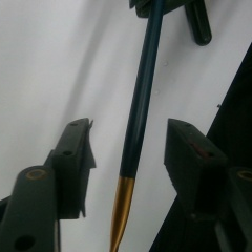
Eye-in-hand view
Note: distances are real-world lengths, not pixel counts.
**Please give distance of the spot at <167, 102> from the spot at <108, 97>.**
0.048 meters.

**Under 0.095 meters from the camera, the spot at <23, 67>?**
No.

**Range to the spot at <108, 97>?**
0.175 meters.

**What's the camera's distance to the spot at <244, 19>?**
0.180 meters.

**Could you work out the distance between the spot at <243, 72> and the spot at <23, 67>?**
0.224 meters.

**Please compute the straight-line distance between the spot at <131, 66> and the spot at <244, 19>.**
0.094 meters.

